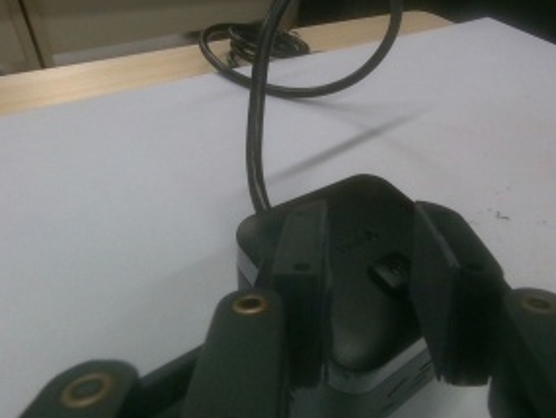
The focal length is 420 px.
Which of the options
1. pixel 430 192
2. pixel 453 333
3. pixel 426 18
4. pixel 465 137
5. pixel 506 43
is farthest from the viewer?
pixel 426 18

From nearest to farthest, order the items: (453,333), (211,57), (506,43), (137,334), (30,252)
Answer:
(453,333)
(137,334)
(30,252)
(211,57)
(506,43)

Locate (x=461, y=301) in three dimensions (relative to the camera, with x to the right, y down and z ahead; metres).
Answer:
(0.032, 0.016, 0.071)

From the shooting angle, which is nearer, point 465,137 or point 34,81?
point 465,137

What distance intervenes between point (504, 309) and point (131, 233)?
173 millimetres

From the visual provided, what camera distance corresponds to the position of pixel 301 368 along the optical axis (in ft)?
0.253

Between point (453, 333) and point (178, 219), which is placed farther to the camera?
point (178, 219)

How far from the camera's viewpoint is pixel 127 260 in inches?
7.58

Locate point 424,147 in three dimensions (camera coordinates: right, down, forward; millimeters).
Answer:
(97, -41, 271)

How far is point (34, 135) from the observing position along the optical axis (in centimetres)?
25.8

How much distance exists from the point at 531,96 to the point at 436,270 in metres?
0.336

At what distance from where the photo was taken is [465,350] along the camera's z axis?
0.239ft

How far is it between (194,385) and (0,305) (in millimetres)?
153

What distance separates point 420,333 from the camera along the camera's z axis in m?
0.101

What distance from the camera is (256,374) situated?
5.6 centimetres

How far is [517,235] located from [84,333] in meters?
0.207

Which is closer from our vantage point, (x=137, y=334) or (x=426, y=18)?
(x=137, y=334)

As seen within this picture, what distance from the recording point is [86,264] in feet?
0.624

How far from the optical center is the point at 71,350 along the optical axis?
0.529 feet

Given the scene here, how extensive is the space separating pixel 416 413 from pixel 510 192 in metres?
0.155

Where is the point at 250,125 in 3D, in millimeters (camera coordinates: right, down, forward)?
(-12, -37, 193)

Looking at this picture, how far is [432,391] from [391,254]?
0.224ft

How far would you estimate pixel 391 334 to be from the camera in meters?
0.102
